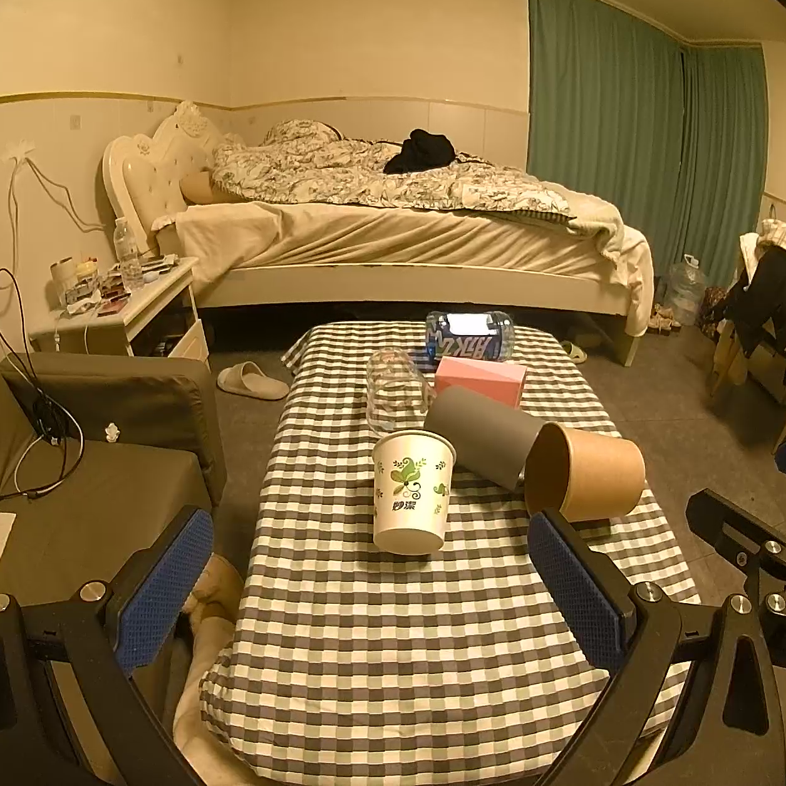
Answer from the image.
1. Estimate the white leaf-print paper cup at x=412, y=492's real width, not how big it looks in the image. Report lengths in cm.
5.9
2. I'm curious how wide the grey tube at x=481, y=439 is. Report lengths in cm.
6.8
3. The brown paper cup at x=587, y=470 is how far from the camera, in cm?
26.2
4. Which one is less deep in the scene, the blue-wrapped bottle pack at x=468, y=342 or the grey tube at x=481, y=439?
grey tube
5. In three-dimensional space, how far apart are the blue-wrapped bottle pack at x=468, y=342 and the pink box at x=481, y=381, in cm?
9.8
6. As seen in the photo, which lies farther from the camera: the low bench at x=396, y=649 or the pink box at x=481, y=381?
pink box
